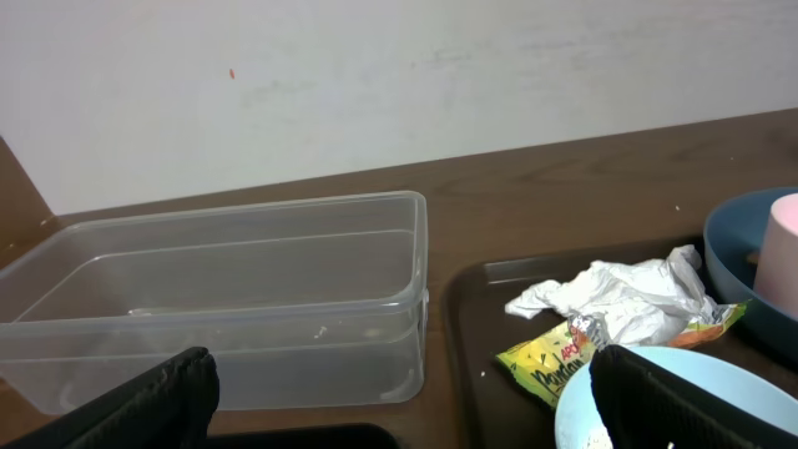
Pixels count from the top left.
The fingertips would come level with the brown tray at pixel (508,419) after a forward move of 100 millimetres.
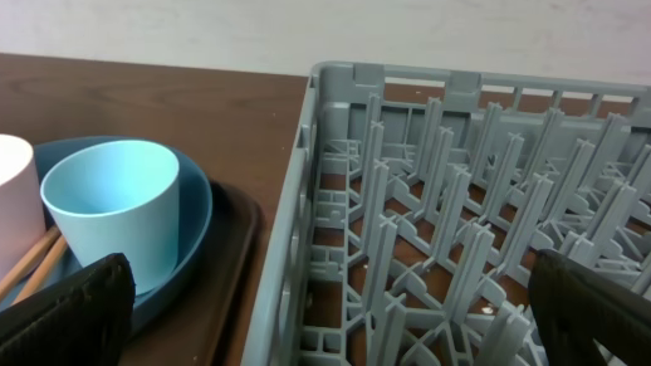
The fingertips would come level with the brown tray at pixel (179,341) after a forward move of 100 millimetres.
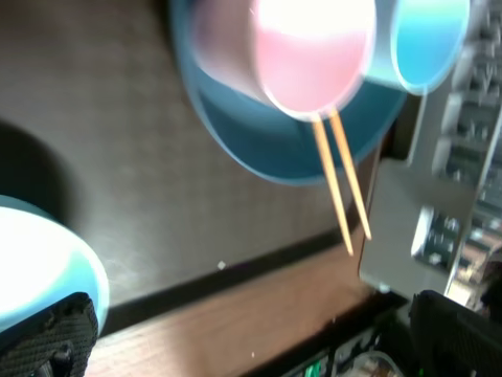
The fingertips would come level with the pink cup at pixel (283,48) after a forward move of 156 millimetres.
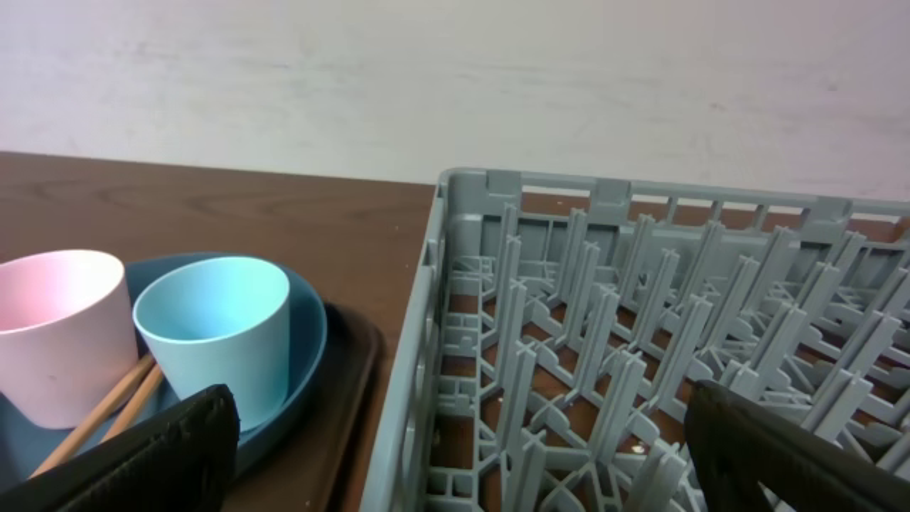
The fingertips would come level with the brown tray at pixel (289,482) after a forward move of 101 millimetres.
